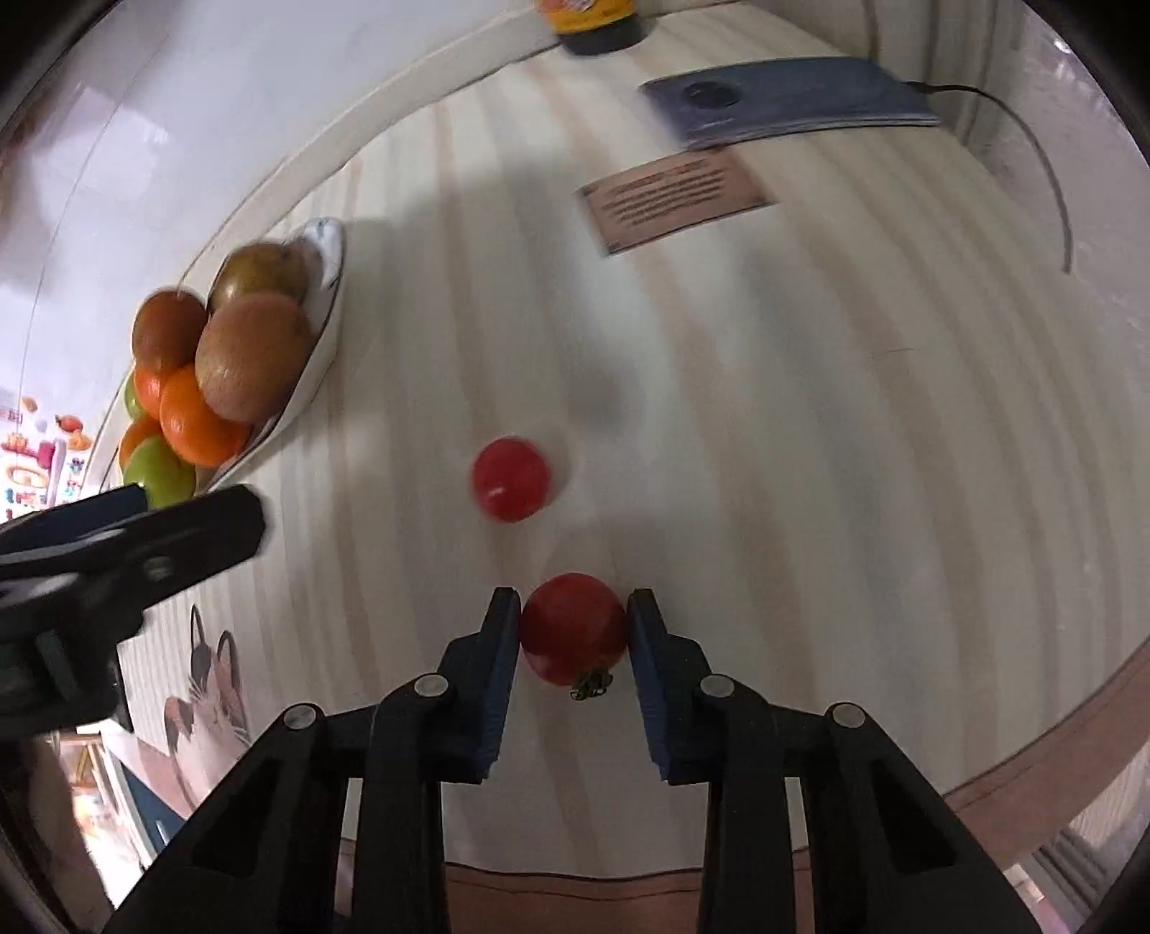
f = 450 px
> The red cherry tomato at (573,627): how wide in millimetres?
30 millimetres
> I want to know how far the red cherry tomato at (573,627) is from the camera. (Unit: millimetres)
111 millimetres
